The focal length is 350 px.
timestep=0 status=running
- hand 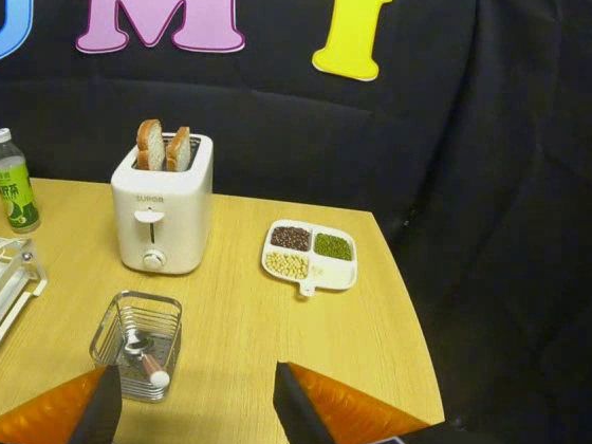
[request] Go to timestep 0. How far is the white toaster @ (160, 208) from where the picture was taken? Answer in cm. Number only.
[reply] 39.1
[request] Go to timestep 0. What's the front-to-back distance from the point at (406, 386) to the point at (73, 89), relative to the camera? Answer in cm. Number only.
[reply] 19.5
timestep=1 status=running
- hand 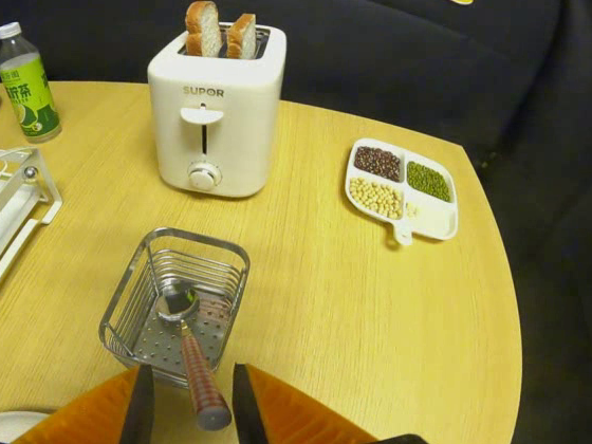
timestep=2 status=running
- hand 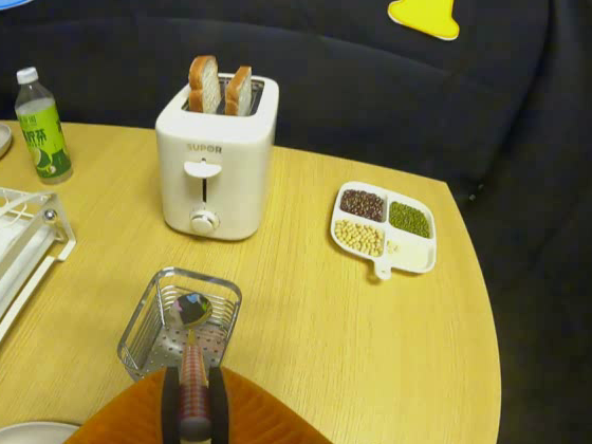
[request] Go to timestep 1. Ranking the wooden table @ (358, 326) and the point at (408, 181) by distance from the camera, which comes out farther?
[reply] point at (408, 181)
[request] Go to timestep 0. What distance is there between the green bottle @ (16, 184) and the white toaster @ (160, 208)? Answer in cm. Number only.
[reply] 27.4
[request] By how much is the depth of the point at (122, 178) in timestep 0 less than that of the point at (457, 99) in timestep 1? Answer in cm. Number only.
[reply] 26.8
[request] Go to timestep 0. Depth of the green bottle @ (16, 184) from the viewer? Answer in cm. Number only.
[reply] 41.0
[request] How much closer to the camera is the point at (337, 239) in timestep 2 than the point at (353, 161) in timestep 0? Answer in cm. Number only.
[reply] 40.6
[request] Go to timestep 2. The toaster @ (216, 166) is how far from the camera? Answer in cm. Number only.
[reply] 32.4
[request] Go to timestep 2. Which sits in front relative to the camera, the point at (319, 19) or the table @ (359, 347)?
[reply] table @ (359, 347)
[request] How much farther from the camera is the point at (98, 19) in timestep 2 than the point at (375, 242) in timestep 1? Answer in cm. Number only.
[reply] 10.2
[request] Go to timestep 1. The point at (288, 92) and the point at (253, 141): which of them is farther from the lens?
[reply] point at (288, 92)
